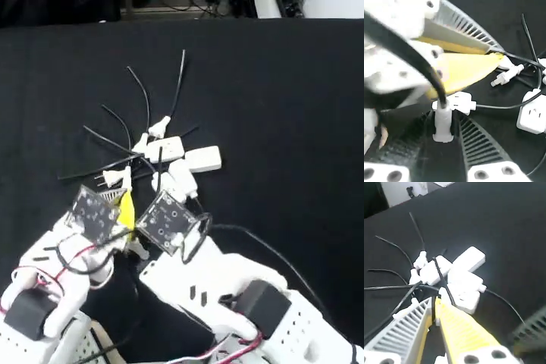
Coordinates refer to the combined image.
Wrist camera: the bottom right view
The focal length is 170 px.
- Depth order question: does the spot at <532, 311> come after the spot at <404, 258> going away from the camera? (Y/N)
= N.
- Depth order question: does the spot at <430, 248> come after the spot at <413, 215> going away from the camera? (Y/N)
= N.
- what is distance between the spot at <532, 311> and the spot at <404, 247>
Give it in cm. Just the number.
= 25.0
- what is distance of the spot at <404, 247> to the camera
Give it in cm. Just the number.
= 34.1
